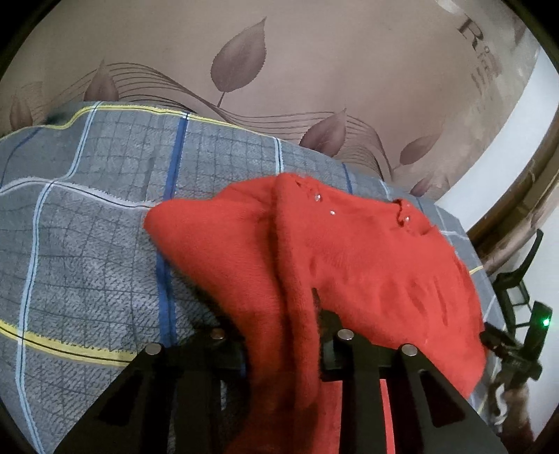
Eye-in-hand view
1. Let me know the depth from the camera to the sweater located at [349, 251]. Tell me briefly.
Somewhere near 165 mm.
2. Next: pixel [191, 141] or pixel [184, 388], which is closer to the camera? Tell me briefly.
It's pixel [184, 388].
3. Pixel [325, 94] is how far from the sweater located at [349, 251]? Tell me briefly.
They're about 184 mm apart.
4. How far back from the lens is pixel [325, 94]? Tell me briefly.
I'd say 210 mm.
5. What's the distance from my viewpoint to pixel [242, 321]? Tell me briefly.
Approximately 91 mm.
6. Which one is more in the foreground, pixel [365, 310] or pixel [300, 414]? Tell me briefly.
Pixel [300, 414] is closer to the camera.
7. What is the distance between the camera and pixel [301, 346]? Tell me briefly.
Pixel [301, 346] sits about 82 mm away.
